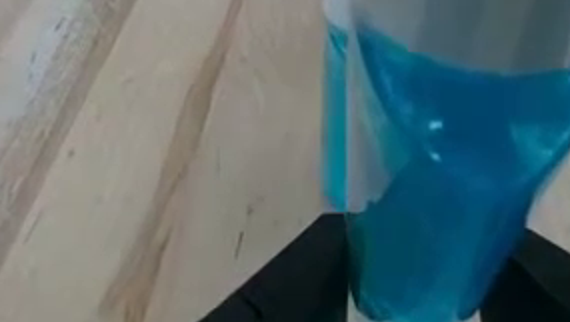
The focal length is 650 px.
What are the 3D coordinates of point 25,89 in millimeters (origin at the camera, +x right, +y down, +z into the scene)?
(-97, -27, 253)

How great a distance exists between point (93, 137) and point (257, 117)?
57 millimetres

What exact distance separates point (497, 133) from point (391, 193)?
15mm

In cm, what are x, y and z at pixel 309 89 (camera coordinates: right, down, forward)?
(1.0, -2.8, 24.7)

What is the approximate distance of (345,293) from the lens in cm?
9.1

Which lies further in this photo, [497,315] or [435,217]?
[497,315]

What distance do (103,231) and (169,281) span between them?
0.029m

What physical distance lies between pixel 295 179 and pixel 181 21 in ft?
0.330

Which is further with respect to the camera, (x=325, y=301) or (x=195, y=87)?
(x=195, y=87)

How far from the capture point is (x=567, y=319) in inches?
2.68

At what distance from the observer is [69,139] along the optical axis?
234 millimetres

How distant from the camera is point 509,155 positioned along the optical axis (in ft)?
0.199

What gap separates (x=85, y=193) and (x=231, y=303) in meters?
0.155

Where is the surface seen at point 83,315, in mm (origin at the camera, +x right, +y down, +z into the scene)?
(-55, 43, 189)

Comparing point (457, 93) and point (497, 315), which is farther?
point (497, 315)

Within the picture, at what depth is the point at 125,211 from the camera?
21.2cm

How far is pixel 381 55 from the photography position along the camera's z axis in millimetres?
59

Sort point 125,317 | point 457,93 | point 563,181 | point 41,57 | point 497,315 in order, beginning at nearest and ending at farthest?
point 457,93 < point 497,315 < point 125,317 < point 563,181 < point 41,57

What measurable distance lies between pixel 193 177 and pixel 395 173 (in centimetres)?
15.8

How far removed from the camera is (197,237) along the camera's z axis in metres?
0.204

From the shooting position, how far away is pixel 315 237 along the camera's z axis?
94 millimetres

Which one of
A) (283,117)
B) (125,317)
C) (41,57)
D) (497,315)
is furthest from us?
(41,57)

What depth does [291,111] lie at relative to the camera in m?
0.239
